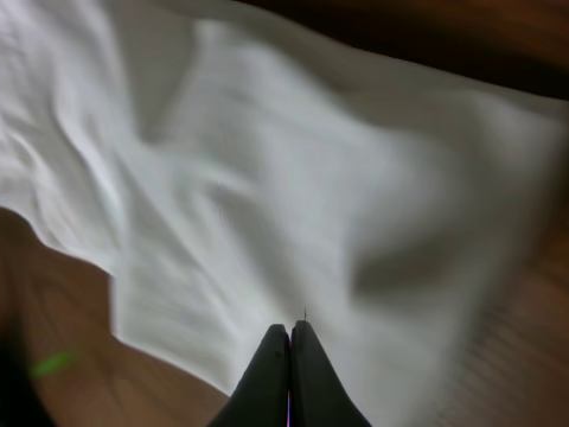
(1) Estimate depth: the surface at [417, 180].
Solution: About 5.0 inches from the camera.
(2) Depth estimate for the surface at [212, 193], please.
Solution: Maybe 7.0 inches.
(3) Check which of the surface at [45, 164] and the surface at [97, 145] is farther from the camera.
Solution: The surface at [45, 164].
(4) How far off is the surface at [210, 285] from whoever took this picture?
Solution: Roughly 7.6 inches from the viewpoint.
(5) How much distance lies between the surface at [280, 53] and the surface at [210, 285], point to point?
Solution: Looks like 4.5 inches.
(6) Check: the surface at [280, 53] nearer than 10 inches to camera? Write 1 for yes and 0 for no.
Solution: 1
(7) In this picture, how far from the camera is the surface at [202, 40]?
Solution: 6.4 inches.
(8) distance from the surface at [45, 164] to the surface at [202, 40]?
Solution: Roughly 5.8 inches.
